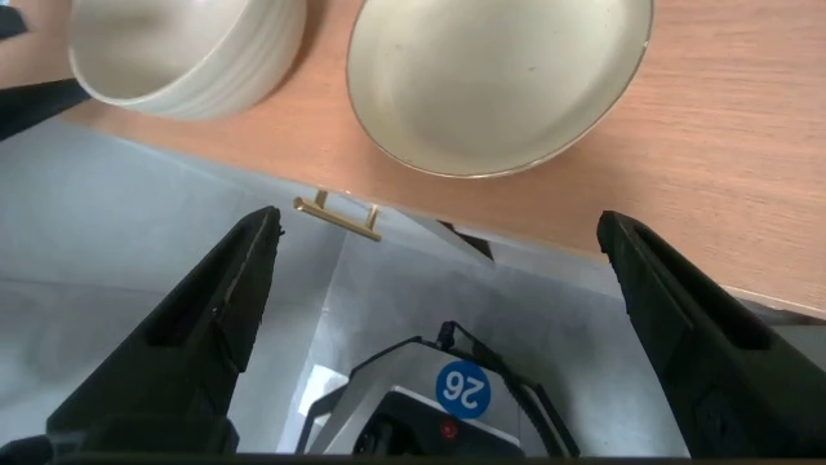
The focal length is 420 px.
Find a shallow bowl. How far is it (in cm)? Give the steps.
Pixel: (497, 78)
Edges: (349, 89), (625, 89)
Size in pixels = 625 - 349 = 276 px
Physical size: about 13.1 cm
Depth = focal length * physical size / size in pixels = 420 * 13.1 / 276 = 19.9 cm
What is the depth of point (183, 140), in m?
0.296
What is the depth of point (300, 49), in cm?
27.4
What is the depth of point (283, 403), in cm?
106.3
